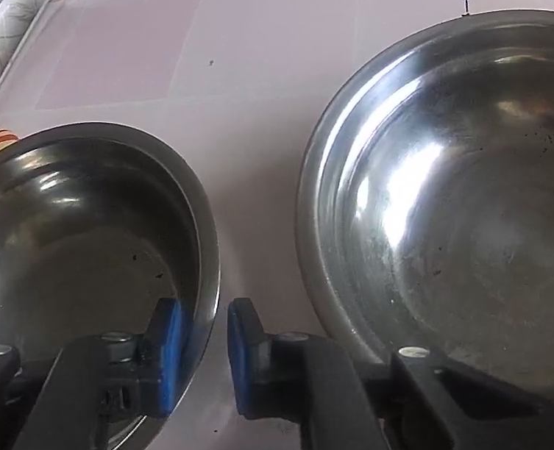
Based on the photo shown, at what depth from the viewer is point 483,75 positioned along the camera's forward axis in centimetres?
20.4

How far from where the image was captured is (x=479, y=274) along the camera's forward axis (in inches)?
7.65

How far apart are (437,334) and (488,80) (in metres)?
0.10

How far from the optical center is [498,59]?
20.2cm

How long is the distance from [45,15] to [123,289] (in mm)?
323

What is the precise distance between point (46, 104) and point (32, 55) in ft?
0.24

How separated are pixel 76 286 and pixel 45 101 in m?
0.17

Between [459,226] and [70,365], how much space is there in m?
0.16

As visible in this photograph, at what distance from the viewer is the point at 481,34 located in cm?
19.9

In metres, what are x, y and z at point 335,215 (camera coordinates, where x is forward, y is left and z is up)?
(0.187, -0.020, 0.003)

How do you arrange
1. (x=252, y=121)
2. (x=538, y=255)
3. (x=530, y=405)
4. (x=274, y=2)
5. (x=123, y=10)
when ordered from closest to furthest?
(x=530, y=405)
(x=538, y=255)
(x=252, y=121)
(x=274, y=2)
(x=123, y=10)

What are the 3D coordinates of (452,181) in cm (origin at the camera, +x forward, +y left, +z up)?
(20.7, -6.9, 1.6)

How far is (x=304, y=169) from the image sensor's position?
0.618 feet

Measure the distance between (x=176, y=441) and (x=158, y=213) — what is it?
0.09 meters

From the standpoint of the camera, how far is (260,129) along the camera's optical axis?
0.27m

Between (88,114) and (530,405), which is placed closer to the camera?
(530,405)

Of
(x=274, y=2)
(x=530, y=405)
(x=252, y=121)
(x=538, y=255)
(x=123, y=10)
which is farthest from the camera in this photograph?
(x=123, y=10)

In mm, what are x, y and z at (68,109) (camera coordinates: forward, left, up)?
(315, 127, 70)

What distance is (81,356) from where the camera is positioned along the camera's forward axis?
8.5cm

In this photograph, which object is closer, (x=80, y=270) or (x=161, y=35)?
(x=80, y=270)

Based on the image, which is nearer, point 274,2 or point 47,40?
point 274,2

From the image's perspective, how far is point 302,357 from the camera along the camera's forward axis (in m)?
0.10

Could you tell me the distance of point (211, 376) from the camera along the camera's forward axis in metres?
0.21
